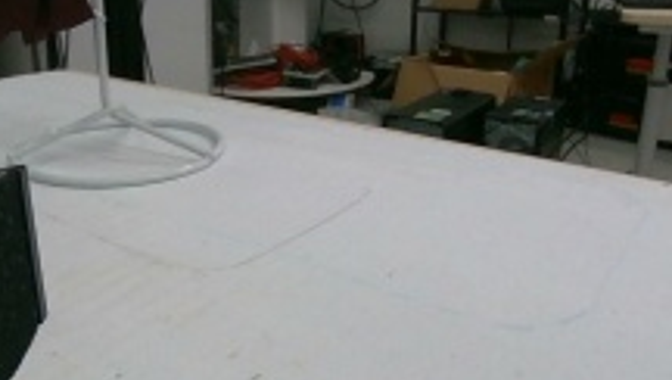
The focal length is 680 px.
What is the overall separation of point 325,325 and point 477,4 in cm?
305.8

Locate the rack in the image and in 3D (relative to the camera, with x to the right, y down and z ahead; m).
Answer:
(129, 144), at (-0.144, -0.031, 0.460)

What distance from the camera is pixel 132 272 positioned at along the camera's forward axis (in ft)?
0.936

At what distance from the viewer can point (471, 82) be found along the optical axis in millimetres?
2621

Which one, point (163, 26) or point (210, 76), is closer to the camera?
point (163, 26)

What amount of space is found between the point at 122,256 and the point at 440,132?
1395 millimetres

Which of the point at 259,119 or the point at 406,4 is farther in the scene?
the point at 406,4

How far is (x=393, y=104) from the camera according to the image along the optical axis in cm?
294.9

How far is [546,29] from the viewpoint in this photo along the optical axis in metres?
3.075

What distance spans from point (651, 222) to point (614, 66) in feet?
8.334

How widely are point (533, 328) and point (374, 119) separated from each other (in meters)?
2.796

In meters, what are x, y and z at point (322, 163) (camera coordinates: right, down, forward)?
(-0.010, -0.017, 0.427)

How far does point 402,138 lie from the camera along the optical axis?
47.8 cm

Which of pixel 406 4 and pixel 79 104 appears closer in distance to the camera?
pixel 79 104

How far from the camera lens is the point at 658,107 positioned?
172.1 cm

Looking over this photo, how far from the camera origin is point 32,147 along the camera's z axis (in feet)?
1.436

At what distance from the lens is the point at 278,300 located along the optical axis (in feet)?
0.875

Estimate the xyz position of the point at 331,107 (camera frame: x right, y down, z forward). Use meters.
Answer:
(-0.027, -0.386, 3.150)
